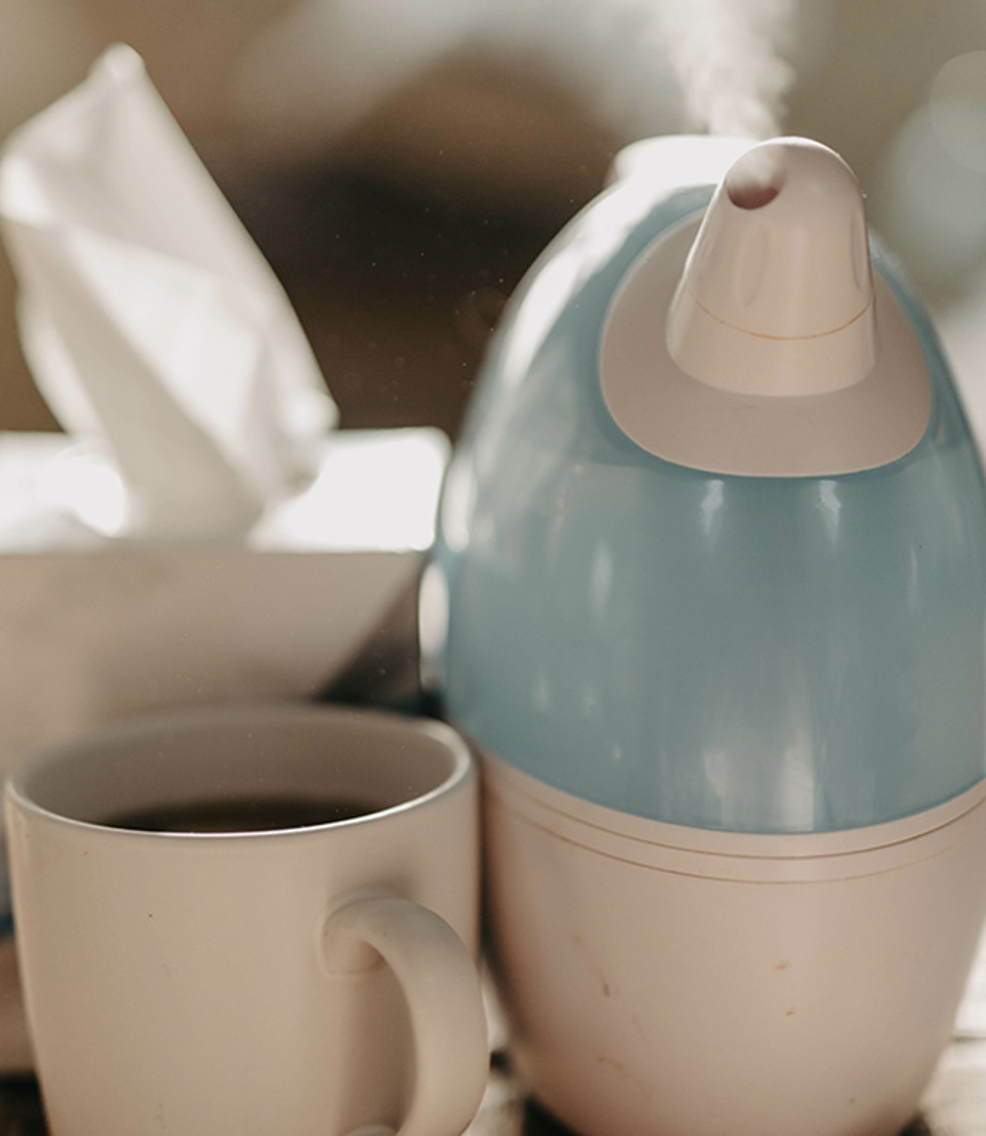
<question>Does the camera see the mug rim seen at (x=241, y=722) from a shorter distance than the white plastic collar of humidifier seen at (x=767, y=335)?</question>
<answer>no</answer>
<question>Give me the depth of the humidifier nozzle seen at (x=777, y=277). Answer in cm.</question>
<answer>about 32.1 centimeters</answer>
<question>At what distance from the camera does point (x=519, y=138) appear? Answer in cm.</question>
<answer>about 46.7 centimeters</answer>
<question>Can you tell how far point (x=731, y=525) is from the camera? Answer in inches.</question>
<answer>about 12.9 inches</answer>
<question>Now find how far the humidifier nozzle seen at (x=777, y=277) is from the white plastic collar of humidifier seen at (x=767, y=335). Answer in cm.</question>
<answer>about 1.1 centimeters</answer>
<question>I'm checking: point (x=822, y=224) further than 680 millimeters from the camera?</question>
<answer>no</answer>
